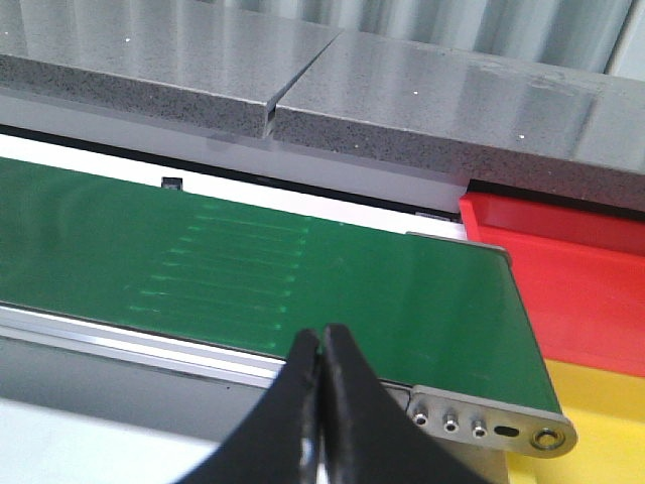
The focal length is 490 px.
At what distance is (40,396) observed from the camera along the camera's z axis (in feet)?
0.922

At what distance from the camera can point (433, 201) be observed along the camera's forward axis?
0.548m

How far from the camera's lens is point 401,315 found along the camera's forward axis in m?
0.289

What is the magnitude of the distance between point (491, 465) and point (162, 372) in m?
0.174

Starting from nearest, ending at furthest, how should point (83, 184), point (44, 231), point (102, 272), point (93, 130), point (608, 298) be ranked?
point (102, 272), point (44, 231), point (83, 184), point (608, 298), point (93, 130)

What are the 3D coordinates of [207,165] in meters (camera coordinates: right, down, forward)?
(-0.129, -0.074, 0.572)

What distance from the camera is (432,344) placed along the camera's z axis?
0.272 meters

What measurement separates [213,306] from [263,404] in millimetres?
199

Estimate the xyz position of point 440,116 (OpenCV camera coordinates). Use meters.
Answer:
(0.136, -0.127, 0.558)

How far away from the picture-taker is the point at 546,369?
268 millimetres

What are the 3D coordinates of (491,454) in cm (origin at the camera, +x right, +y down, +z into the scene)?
(8.7, 11.3, 25.3)

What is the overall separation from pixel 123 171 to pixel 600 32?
964 mm

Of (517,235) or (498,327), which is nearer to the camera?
(498,327)

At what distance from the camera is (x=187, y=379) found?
0.257 m

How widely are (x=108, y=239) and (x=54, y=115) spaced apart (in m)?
0.334

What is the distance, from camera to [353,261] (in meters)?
0.329

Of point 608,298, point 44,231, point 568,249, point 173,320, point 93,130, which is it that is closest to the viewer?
point 173,320

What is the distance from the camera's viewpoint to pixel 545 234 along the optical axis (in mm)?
534

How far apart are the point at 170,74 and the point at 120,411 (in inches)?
15.23

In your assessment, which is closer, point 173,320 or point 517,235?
point 173,320

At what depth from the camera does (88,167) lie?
54.3 centimetres

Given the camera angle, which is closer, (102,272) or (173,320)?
(173,320)

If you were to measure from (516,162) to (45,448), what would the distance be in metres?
0.451
